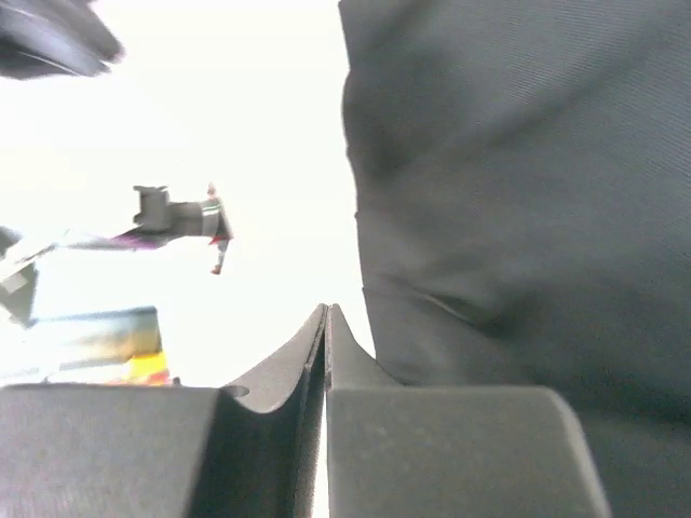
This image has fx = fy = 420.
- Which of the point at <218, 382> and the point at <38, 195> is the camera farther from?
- the point at <218, 382>
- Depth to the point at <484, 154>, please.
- about 20.2 centimetres
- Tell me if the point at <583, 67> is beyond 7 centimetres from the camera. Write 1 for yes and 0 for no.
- 1
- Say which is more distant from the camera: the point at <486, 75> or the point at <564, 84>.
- the point at <486, 75>
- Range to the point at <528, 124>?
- about 18.0 centimetres
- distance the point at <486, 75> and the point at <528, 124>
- about 3.6 centimetres
